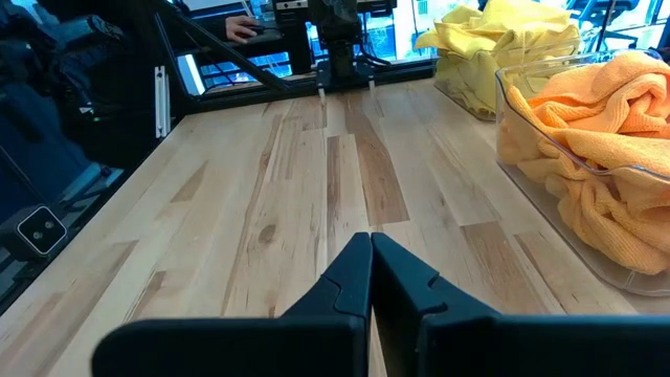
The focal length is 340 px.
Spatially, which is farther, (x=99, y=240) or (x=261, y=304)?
(x=99, y=240)

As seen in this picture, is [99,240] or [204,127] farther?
[204,127]

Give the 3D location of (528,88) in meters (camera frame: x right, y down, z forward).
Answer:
(0.221, -0.120, 0.399)

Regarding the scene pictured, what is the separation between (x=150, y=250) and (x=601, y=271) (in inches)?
17.20

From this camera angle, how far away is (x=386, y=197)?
0.398 m

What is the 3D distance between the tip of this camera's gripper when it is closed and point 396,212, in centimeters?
26.9

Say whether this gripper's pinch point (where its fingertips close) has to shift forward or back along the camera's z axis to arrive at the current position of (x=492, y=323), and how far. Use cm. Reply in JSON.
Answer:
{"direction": "back", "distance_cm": 7.2}

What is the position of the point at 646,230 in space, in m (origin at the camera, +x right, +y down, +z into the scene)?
(0.217, 0.029, 0.239)

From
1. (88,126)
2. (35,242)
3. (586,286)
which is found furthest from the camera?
(88,126)

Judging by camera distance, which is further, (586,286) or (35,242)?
(35,242)

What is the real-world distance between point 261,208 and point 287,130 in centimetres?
23.0

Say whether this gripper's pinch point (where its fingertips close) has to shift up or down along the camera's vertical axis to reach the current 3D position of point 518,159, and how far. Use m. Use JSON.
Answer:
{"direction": "up", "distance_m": 0.052}

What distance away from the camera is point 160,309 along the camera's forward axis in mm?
306

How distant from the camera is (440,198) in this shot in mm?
382

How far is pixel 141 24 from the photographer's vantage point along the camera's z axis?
64.9cm

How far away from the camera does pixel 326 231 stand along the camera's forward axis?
36.3 centimetres

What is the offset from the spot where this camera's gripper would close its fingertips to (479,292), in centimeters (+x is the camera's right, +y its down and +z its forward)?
(10.2, 6.5, 16.4)

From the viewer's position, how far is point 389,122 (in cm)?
56.9

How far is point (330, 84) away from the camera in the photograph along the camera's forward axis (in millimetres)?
720

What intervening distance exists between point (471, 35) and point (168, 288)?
0.528m

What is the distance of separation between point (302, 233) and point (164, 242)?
0.161 m

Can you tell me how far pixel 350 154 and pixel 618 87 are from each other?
309 mm

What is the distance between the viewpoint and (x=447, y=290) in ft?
0.224

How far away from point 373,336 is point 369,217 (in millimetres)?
143

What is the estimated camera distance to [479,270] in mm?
291

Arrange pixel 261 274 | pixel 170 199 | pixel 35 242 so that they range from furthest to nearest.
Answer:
pixel 170 199 > pixel 35 242 > pixel 261 274

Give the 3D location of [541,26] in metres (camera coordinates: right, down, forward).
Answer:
(0.266, -0.216, 0.446)
